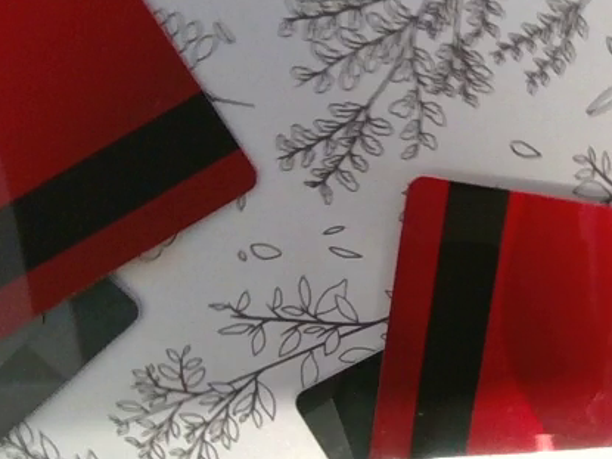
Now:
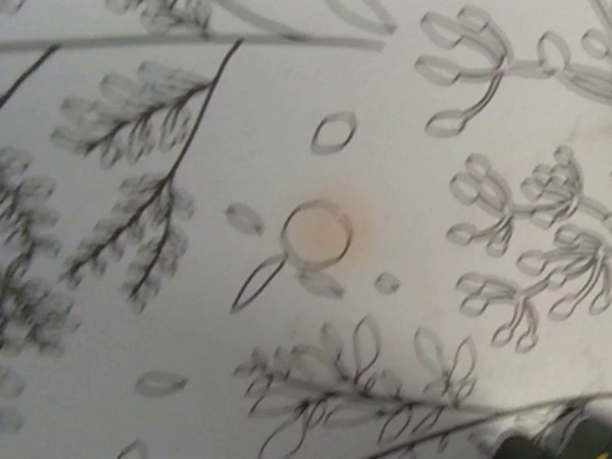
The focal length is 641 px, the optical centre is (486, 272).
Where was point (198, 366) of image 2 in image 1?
[551, 145]
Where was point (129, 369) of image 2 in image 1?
[509, 132]
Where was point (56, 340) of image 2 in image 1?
[476, 95]
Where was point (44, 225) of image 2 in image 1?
[494, 14]
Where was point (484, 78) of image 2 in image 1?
out of view
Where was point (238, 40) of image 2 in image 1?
out of view
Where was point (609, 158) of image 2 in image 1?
out of view
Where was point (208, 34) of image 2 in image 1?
out of view
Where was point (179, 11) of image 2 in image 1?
out of view
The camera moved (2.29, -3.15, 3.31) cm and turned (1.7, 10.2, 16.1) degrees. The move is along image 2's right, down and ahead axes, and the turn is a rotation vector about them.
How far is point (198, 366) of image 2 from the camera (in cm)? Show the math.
Same point in image 1: (551, 145)
Lens distortion: small
With the camera's turn undone = (551, 145) rotated by (-1.7, -10.2, -16.1) degrees = (403, 167)
Shift in x = 403 - 198 = 205 px
Pixels from centre = 403 - 486 = -83 px
Depth = (focal length × move right - pixels from centre × move ahead) / shift = (641 × 2.29 - (-83) × 3.31) / 205 = (1467.89 - (-274.73)) / 205 = 1742.62 / 205 = 8.5 cm
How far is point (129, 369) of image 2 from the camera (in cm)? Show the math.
Same point in image 1: (509, 132)
Lens distortion: small
With the camera's turn undone = (509, 132) rotated by (-1.7, -10.2, -16.1) degrees = (358, 165)
Shift in x = 358 - 129 = 229 px
Pixels from centre = 358 - 486 = -128 px
Depth = (focal length × move right - pixels from centre × move ahead) / shift = (641 × 2.29 - (-128) × 3.31) / 229 = (1467.89 - (-423.68)) / 229 = 1891.57 / 229 = 8.3 cm
